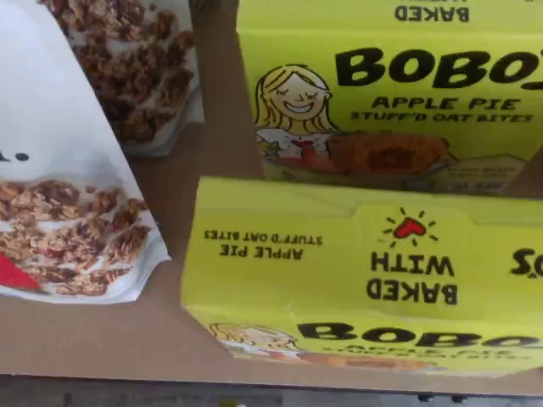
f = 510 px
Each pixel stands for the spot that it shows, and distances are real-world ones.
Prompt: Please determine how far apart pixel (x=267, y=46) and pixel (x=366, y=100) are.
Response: 5.7 centimeters

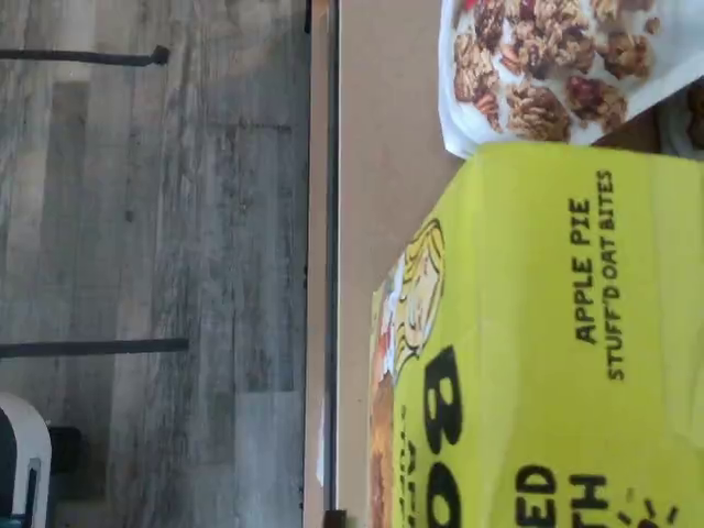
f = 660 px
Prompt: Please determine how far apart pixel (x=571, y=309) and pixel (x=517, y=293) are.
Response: 1.0 centimeters

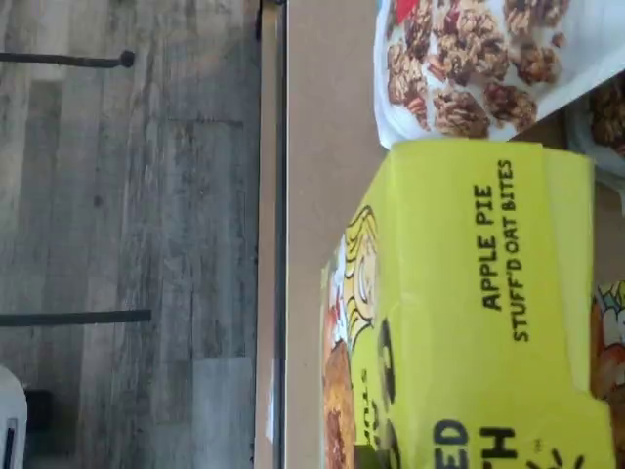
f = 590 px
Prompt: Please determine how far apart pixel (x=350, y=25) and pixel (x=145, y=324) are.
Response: 76.0 centimeters

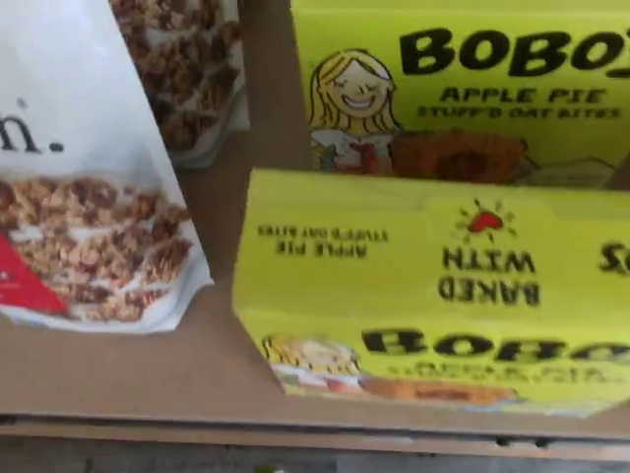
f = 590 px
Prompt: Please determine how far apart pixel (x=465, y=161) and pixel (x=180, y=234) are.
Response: 14.5 centimeters

